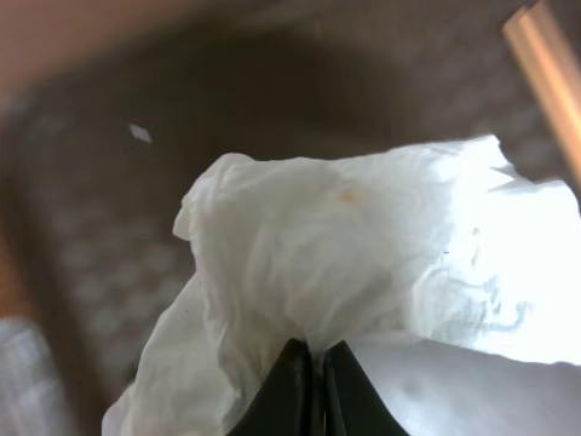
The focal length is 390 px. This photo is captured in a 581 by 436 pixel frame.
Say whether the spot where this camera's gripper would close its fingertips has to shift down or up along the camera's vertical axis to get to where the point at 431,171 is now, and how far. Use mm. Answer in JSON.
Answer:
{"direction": "up", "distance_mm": 56}

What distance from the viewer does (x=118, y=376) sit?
0.20m

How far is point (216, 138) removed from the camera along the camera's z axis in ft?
0.63

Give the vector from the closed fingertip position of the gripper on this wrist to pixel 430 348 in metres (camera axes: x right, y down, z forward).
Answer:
(0.061, 0.028, 0.087)

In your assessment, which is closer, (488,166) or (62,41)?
(488,166)

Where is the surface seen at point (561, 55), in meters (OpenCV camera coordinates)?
(0.129, -0.078, 0.177)

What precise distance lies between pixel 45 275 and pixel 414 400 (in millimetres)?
187

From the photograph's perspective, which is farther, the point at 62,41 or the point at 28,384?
the point at 62,41

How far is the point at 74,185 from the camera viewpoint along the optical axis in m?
0.20

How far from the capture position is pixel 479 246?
0.571ft

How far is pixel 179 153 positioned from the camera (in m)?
0.19

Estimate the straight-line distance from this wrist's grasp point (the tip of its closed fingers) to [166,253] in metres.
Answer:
0.12

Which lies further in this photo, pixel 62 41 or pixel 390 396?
pixel 62 41

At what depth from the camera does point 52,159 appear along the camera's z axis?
19.9cm

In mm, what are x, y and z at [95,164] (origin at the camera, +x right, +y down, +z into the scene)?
(-95, -26, 197)

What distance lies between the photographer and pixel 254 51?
191mm

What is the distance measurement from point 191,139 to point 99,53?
6.3cm

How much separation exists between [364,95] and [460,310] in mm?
110

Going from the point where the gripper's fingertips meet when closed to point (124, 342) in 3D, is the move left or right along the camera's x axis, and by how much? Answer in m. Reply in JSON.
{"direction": "left", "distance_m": 0.086}

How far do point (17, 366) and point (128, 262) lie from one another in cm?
6.2

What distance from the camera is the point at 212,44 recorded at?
193 millimetres

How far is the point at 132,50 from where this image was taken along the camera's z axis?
19.7 centimetres

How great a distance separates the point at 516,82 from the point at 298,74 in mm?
104

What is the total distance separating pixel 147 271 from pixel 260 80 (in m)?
0.11

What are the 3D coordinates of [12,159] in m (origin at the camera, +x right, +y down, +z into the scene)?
(-0.136, -0.029, 0.201)
